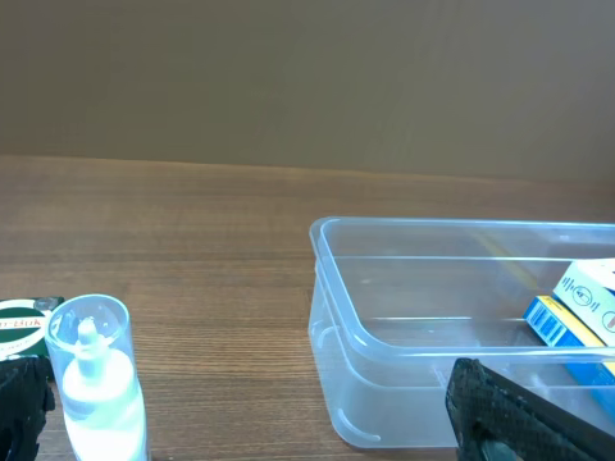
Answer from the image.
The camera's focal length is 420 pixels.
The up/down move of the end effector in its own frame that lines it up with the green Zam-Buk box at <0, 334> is 4.5 in down.
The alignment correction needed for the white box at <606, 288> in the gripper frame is 10.3 in to the right and 3.9 in down.
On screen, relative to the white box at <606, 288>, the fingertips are lower.
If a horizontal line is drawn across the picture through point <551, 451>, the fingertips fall above it.
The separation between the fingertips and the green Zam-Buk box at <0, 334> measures 10.0 in.
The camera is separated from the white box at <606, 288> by 11.9 in.
